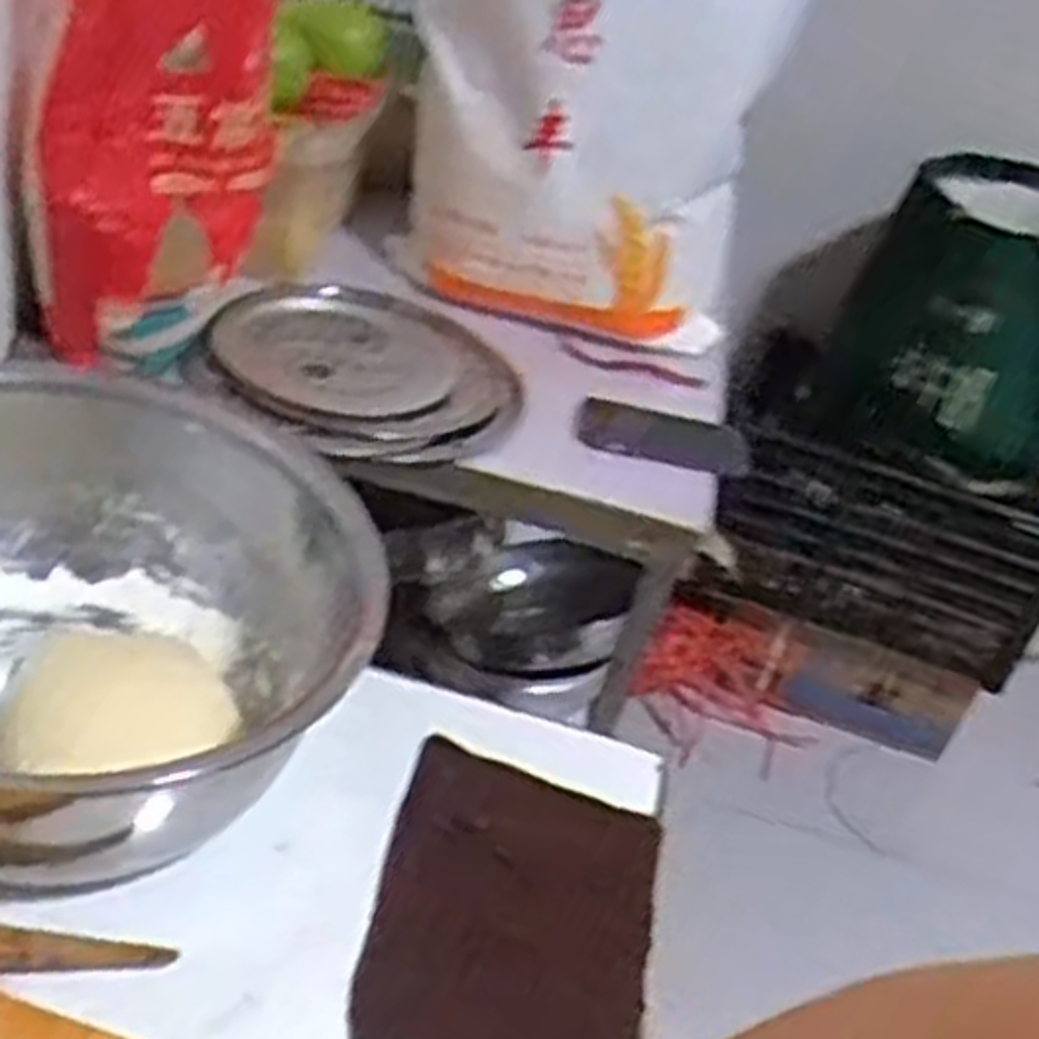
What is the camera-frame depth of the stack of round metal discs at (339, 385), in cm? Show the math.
Opposite edges: (199, 343), (522, 407)
Physical size across the view ≈ 28.9 cm
Size in the image = √((522 - 199)² + (407 - 343)²) = 329 px
Focal length ≈ 1410 px
Depth = focal length · physical size / size in the image = 1410 · 28.9 / 329 = 123.9 cm
